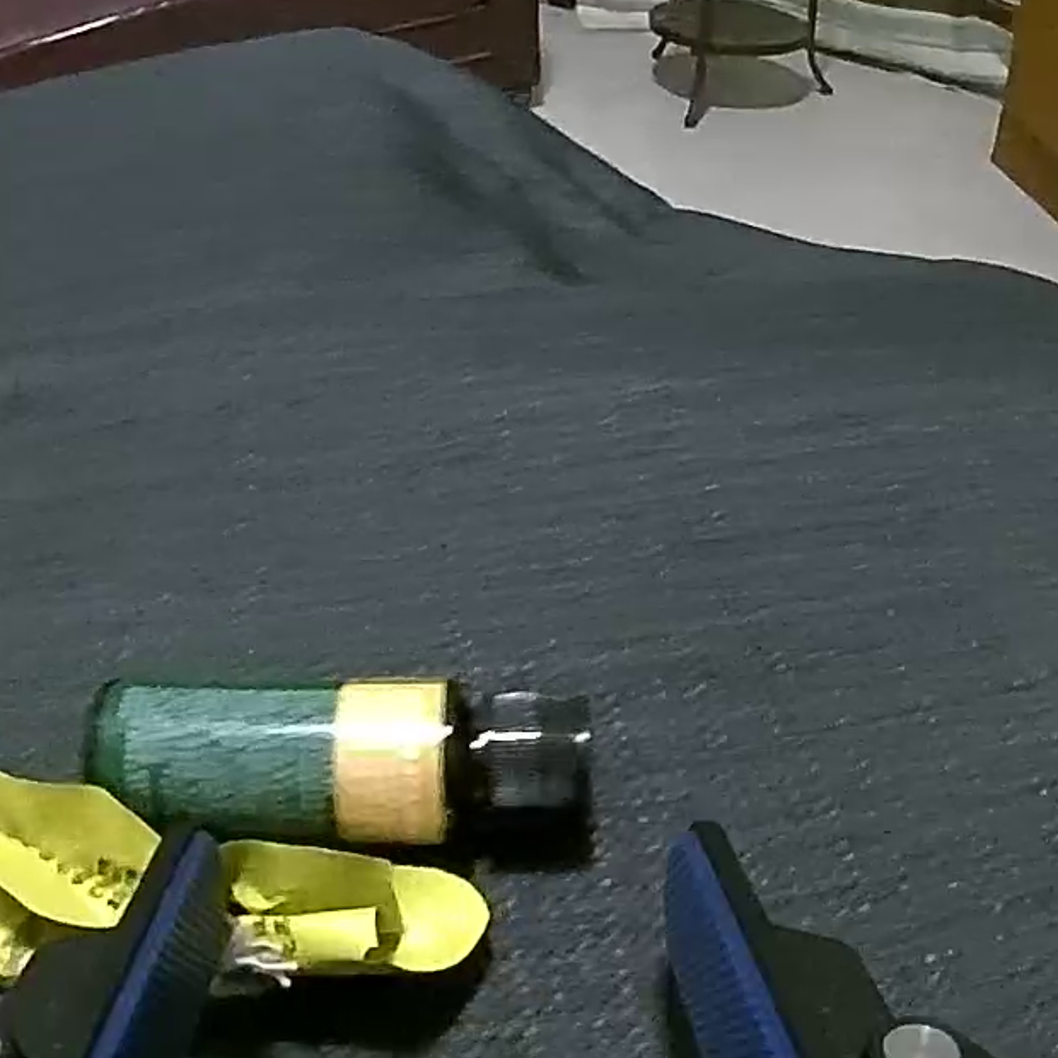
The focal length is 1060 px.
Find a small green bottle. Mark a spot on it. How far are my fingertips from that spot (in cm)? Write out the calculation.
Where the fingertips would meet: at (449, 869), depth ≈ 13.1 cm
Small green bottle: at (338, 761), depth ≈ 13.8 cm
Ahead = object depth - fingertip depth = 13.8 - 13.1 = 0.7 cm
Right of the fingertips ≈ -1.5 cm
Down from the fingertips ≈ -1.3 cm
Distance = sqrt(ahead^2 + right^2 + down^2) = sqrt(0.7^2 + (-1.5)^2 + (-1.3)^2) = 2.1 cm
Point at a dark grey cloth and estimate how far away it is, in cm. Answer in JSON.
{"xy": [272, 360], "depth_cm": 22.6}
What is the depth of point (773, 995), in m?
0.08
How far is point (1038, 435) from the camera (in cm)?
19.8
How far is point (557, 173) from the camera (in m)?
0.36
